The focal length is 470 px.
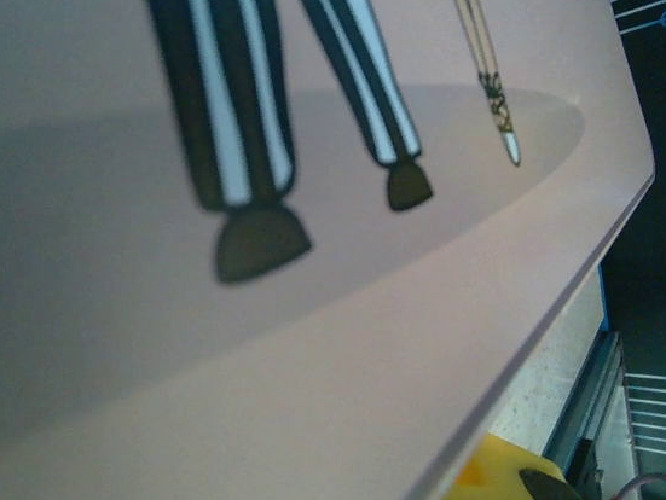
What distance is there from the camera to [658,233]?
55.7 cm

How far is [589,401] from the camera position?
0.48 m

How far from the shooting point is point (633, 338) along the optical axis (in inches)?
23.80

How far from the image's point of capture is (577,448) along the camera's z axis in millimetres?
441

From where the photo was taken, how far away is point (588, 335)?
1.613ft

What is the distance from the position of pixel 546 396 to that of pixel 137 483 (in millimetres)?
413

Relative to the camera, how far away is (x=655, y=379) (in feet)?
1.97

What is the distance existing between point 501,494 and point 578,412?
0.47 m

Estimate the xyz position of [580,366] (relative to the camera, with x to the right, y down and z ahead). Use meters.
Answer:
(0.246, 0.116, 0.465)

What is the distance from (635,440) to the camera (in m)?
0.64

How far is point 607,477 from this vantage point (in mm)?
525

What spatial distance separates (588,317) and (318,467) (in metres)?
0.54

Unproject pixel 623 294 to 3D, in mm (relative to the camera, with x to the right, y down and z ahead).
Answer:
(372, 56, 598)

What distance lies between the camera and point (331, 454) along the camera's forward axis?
0.04 metres

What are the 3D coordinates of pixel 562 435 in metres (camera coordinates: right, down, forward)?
(0.202, 0.163, 0.413)
